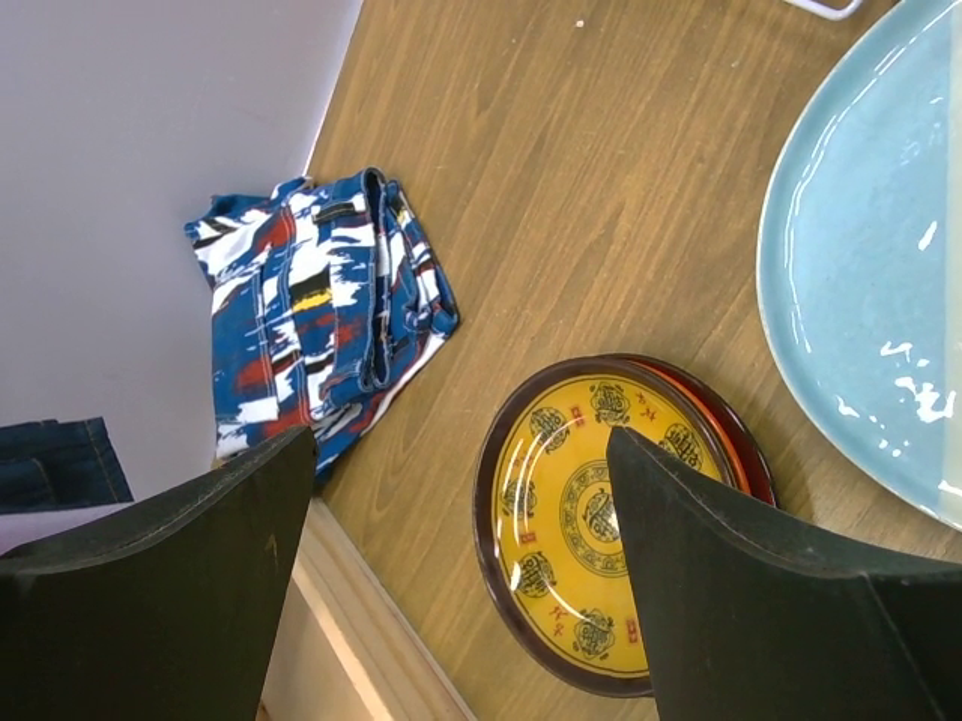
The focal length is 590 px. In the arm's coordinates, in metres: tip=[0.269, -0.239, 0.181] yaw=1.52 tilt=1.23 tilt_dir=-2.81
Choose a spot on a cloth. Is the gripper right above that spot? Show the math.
Cloth: pixel (332, 308)
Where the gripper would land: (737, 456)
Gap right in the picture: about -0.294 m
Gap up in the picture: about 0.122 m
Picture right, in the arm's axes = (cos(yaw), sin(yaw)) = (cos(1.52), sin(1.52)) = (0.051, 0.999)
Picture up, in the arm's axes = (-sin(yaw), cos(yaw)) = (-0.999, 0.051)
Move = gap right * picture right + gap up * picture up = -0.294 * (0.051, 0.999) + 0.122 * (-0.999, 0.051) = (-0.137, -0.287) m
Target = tip + move = (0.269, -0.239) + (-0.137, -0.287) = (0.132, -0.526) m
Length of the move = sqrt((-0.137)^2 + (-0.287)^2) = 0.318 m
Lined up (within 0.02 m)? 0.318 >= 0.02, so no
